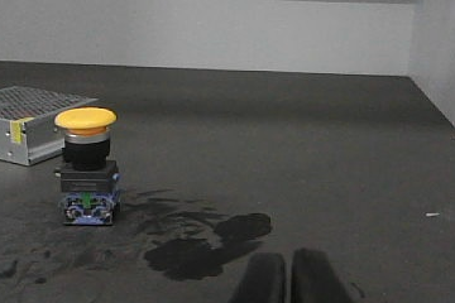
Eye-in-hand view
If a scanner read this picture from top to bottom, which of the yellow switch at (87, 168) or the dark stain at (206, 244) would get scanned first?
the yellow switch

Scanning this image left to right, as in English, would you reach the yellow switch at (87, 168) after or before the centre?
before

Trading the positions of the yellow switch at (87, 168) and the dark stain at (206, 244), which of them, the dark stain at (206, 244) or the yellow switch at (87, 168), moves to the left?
the dark stain

